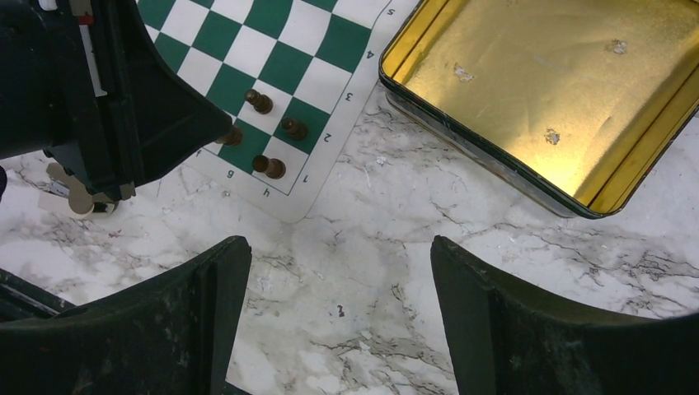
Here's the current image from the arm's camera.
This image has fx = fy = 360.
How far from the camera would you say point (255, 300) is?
~11.6 inches
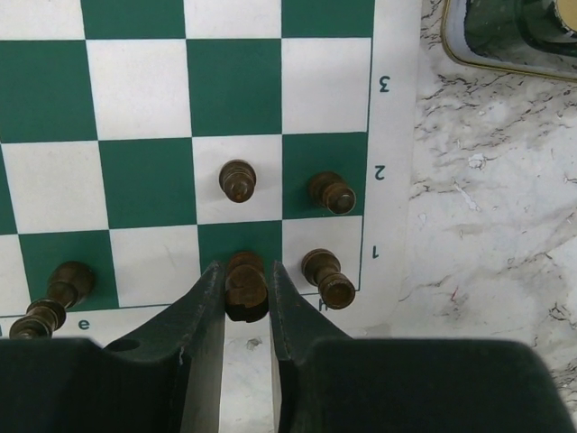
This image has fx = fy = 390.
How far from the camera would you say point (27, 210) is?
~6.0 inches
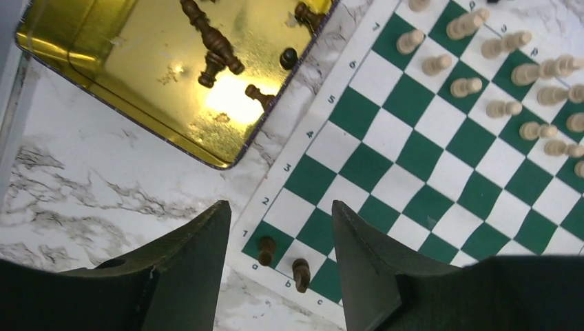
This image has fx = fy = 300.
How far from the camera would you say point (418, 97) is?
~10.7 inches
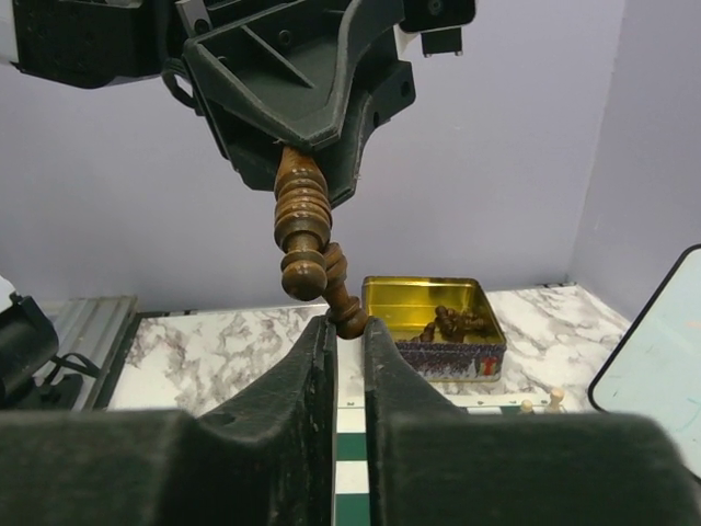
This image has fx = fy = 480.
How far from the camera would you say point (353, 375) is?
~22.7 inches
